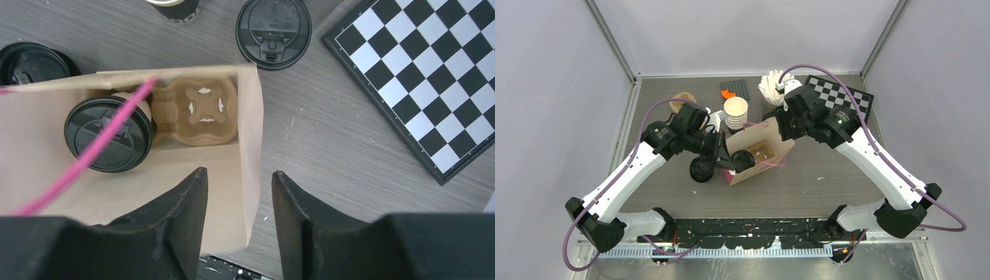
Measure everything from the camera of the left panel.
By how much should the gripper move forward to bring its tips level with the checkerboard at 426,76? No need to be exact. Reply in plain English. Projected onto the approach axis, the distance from the fingertips to the checkerboard at 426,76 comes to 25 cm.
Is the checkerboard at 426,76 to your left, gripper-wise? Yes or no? No
